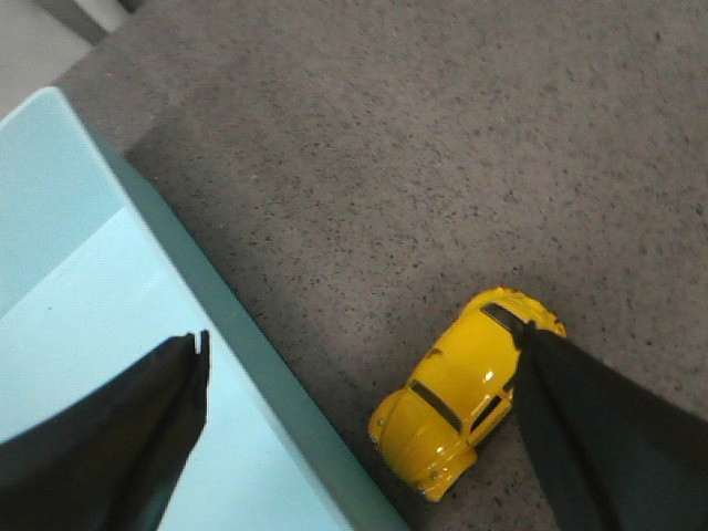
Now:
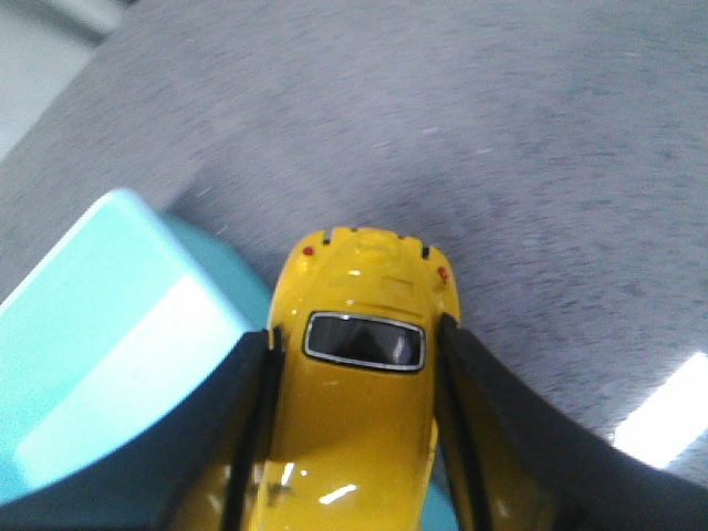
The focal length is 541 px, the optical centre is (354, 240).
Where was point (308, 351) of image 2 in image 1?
moved
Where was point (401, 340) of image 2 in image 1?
moved
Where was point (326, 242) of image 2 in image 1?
moved
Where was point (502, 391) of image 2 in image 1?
on the gripper
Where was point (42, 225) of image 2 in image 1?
out of view
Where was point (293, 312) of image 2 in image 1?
moved
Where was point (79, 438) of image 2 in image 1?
out of view
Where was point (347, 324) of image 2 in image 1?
moved
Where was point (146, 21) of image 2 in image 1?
[110, 34]
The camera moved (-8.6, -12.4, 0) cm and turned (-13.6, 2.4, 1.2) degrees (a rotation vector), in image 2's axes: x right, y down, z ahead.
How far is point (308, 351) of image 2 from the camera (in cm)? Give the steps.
In image 1: it moved, so can't triangulate
Estimated depth ≈ 11.2 cm
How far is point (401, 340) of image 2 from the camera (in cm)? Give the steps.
In image 1: it moved, so can't triangulate
Estimated depth ≈ 11.3 cm
